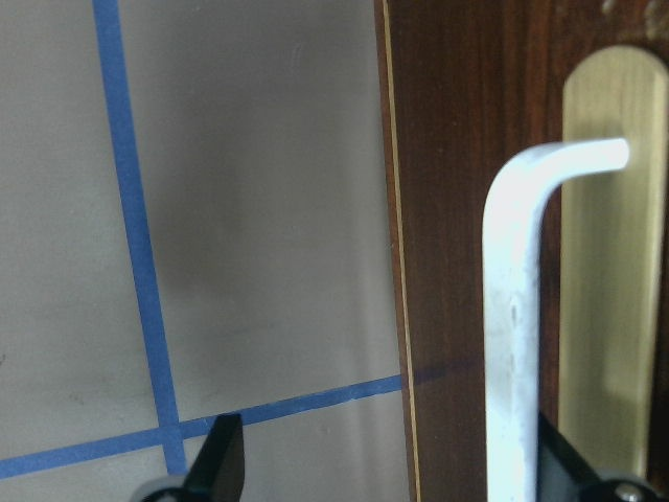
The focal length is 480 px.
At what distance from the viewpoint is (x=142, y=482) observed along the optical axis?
0.835 feet

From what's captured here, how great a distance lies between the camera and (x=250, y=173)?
24.3 centimetres

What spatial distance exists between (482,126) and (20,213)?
19.9cm

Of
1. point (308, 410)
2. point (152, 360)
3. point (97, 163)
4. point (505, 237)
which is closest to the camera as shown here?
point (505, 237)

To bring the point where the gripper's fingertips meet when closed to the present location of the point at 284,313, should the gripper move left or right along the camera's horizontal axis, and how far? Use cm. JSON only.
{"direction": "left", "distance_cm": 4.1}

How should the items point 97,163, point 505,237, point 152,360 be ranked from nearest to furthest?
point 505,237
point 97,163
point 152,360

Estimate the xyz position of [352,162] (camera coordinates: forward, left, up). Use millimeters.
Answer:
(259, -8, 48)

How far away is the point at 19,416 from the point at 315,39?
0.761ft

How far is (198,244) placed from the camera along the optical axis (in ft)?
0.79

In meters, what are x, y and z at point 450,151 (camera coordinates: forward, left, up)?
(0.200, -0.046, 0.042)

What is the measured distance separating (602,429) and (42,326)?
231mm

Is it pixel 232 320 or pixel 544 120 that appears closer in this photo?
pixel 544 120

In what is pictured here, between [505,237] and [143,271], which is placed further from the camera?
[143,271]

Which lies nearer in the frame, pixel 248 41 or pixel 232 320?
pixel 248 41

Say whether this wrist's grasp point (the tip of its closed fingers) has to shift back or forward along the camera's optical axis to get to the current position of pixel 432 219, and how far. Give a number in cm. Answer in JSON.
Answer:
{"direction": "forward", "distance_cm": 6.3}

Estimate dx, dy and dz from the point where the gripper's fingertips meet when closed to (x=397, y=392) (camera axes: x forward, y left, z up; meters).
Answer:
(0.134, -0.024, -0.027)

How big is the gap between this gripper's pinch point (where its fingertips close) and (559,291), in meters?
0.07

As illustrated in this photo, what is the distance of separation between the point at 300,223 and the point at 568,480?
175 millimetres

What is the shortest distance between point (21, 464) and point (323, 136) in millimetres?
220

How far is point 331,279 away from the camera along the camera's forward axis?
0.27 meters

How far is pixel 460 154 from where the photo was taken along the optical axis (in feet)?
0.63

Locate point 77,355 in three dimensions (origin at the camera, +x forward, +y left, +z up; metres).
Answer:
(0.233, 0.125, -0.049)

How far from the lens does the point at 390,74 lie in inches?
9.42

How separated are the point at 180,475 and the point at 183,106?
186 millimetres

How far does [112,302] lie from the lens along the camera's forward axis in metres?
0.23

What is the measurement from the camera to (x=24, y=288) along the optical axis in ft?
0.72

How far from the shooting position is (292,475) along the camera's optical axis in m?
0.28
